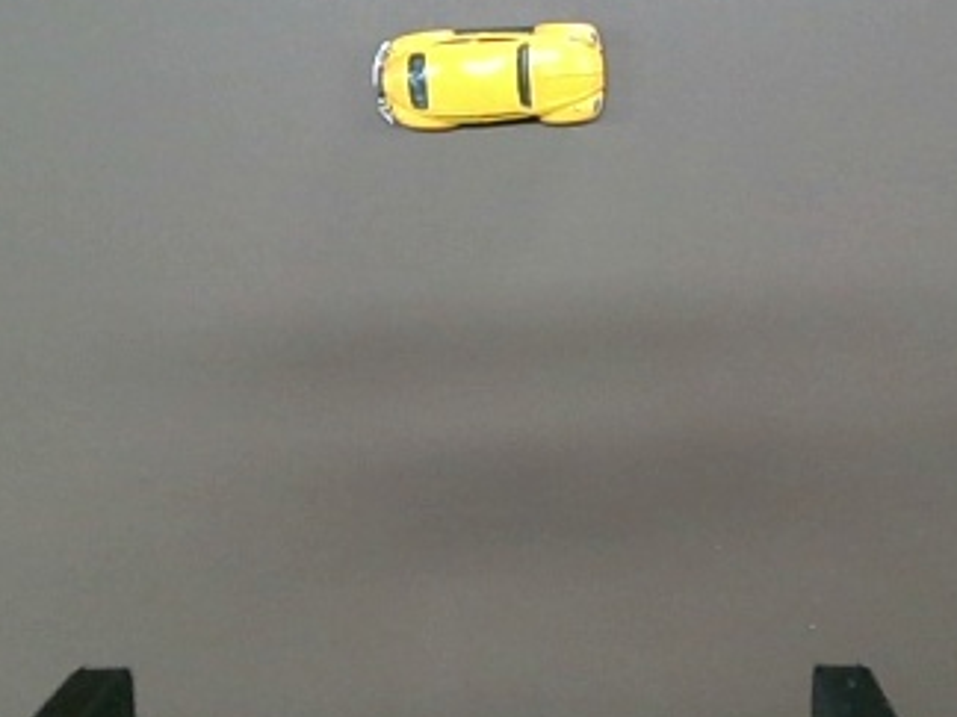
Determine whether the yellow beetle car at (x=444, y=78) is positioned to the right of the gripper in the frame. no
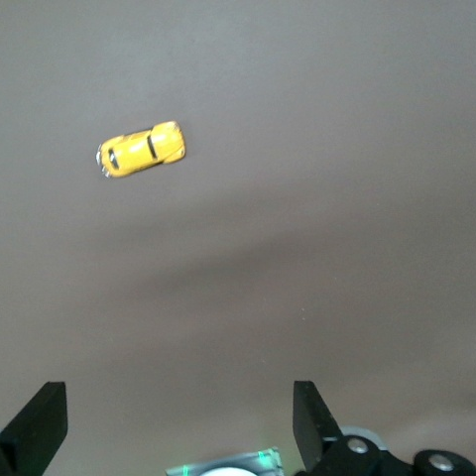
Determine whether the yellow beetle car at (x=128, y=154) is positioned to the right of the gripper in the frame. no
